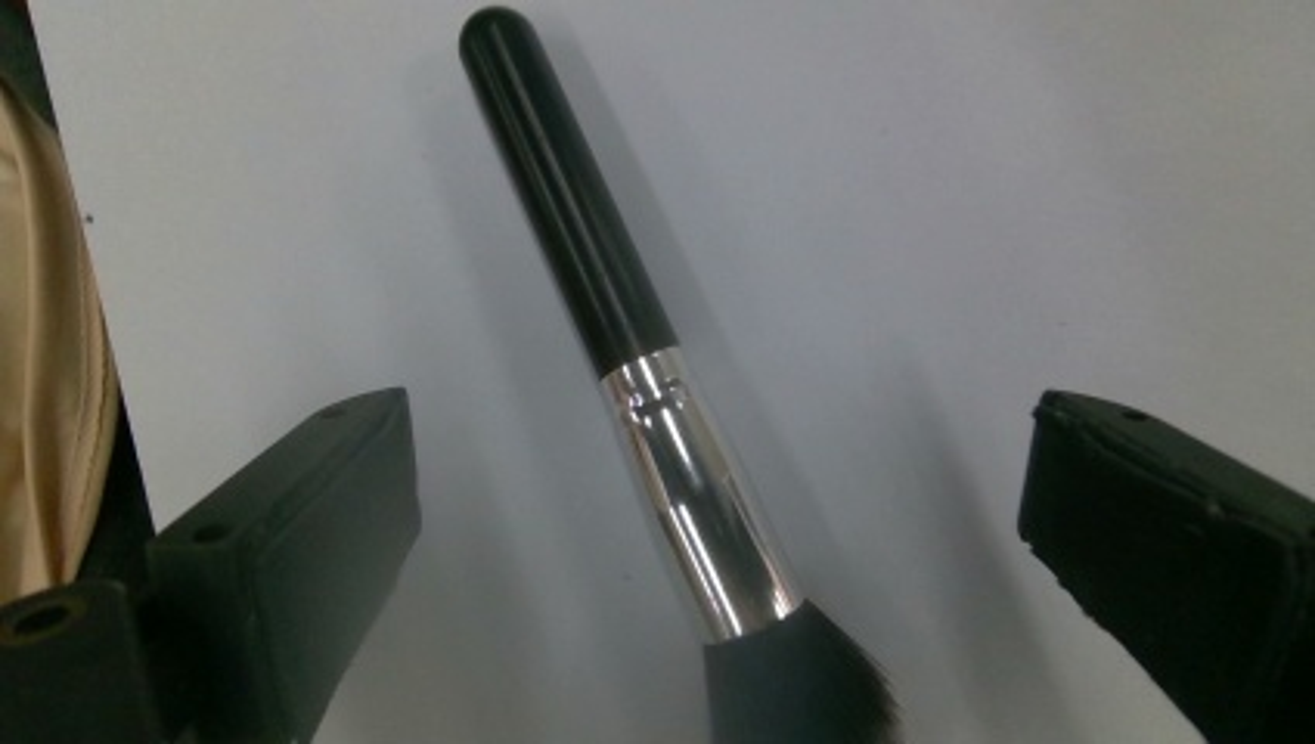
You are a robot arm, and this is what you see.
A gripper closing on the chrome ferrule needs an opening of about 16 millimeters.
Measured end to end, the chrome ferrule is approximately 50 millimeters.
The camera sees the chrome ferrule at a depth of 116 millimeters.
